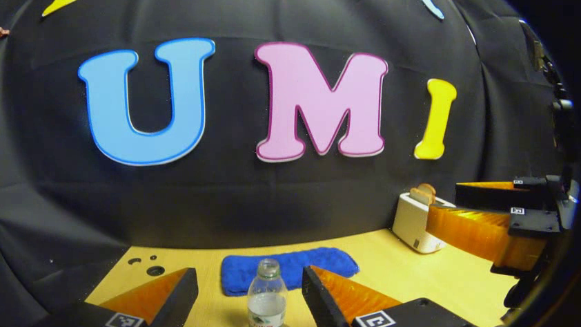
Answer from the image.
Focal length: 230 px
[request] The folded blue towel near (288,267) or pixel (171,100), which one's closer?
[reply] Pixel (171,100)
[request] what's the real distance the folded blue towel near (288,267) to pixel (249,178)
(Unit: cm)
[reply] 29.0 cm
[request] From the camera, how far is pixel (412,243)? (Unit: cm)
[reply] 62.7 cm
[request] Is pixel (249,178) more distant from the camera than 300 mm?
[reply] Yes
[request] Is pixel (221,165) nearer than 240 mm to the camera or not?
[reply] No
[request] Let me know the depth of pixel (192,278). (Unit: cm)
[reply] 12.5 cm
